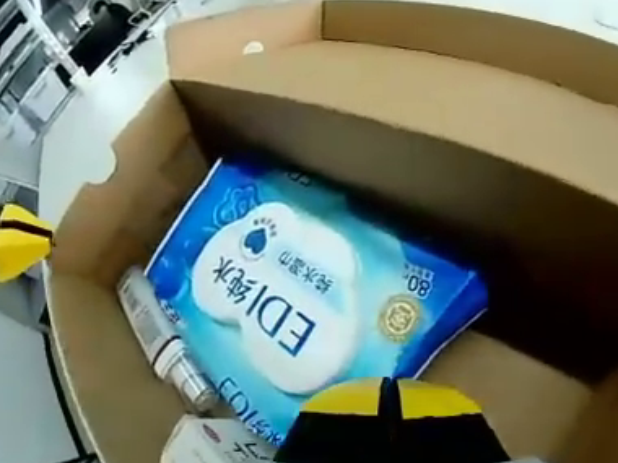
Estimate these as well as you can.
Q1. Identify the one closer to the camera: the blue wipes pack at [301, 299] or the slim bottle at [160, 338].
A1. The blue wipes pack.

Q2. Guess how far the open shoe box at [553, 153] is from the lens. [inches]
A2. 2.9 in.

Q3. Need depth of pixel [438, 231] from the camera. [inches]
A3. 4.9 in.

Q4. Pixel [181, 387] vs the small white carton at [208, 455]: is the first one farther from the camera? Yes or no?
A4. Yes.

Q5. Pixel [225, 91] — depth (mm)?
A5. 164 mm.

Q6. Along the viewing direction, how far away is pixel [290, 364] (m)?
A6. 0.138 m.

